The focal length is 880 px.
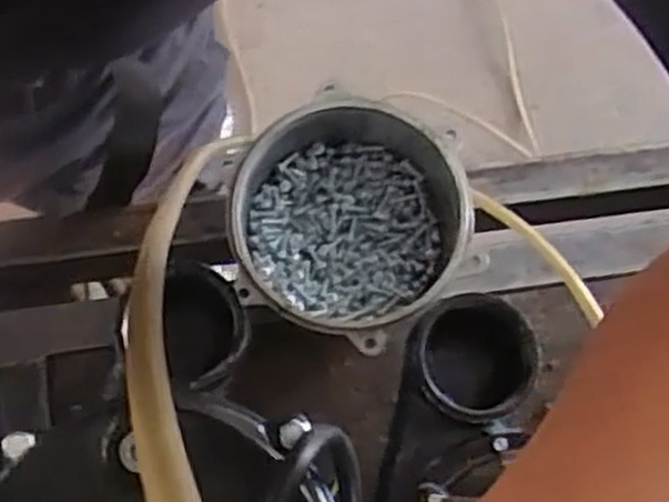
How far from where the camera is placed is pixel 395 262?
1.973ft

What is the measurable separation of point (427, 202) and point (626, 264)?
20.8 centimetres

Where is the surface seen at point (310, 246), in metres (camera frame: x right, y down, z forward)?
(-0.017, -0.003, 0.599)

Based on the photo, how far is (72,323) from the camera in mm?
629

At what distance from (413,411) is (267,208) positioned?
17.7cm

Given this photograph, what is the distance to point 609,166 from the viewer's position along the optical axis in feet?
2.058

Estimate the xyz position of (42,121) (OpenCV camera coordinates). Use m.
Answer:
(-0.157, -0.069, 0.468)

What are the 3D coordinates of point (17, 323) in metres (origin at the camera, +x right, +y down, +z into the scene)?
(-0.230, 0.053, 0.628)

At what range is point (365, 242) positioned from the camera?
60.4cm

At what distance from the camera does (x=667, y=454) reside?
0.186 m

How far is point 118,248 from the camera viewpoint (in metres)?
0.624

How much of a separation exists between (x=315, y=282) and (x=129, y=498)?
0.345m

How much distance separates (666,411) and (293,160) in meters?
0.445

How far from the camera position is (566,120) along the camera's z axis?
41.33 inches

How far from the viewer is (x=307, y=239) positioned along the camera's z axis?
23.61 inches

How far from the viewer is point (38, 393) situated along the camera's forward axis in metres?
0.581
